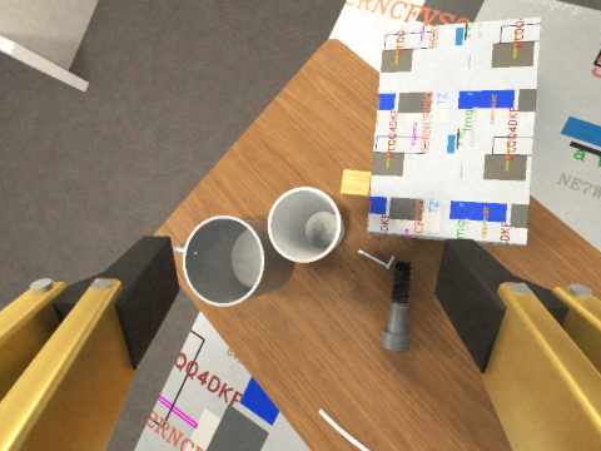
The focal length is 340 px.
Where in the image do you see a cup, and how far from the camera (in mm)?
(304, 224), 427 mm

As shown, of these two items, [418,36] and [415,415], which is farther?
[415,415]

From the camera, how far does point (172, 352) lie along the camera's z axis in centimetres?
128.6

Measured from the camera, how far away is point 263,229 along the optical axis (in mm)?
368

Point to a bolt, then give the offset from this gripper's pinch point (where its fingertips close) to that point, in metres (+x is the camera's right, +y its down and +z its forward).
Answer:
(398, 311), offset (0.106, 0.080, 0.256)

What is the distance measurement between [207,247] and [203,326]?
0.138m

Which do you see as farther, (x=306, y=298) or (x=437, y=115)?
(x=306, y=298)

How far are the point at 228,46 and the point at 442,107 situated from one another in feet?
3.955

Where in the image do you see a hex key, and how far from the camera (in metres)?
[377, 259], 0.404 metres

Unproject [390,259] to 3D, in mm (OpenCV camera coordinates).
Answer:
(105, 41, 400)

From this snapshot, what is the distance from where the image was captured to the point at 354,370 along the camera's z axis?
0.407 m

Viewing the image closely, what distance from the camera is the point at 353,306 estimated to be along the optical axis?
0.412 m

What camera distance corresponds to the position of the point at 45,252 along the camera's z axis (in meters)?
1.489

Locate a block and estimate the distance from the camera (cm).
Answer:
(356, 183), 39.8 cm

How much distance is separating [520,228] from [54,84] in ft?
6.299

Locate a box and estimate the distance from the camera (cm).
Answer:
[456,132], 33.1 cm

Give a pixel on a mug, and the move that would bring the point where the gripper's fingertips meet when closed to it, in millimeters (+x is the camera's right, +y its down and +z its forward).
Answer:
(232,261), offset (-94, 34, 337)

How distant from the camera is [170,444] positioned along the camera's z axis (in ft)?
1.539

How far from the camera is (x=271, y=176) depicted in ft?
1.487

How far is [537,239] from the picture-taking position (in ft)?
1.198

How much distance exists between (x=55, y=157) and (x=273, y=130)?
1.503 m

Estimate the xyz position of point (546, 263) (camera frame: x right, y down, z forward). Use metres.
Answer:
(0.261, 0.041, 0.361)

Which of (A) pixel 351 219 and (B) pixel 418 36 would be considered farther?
(A) pixel 351 219
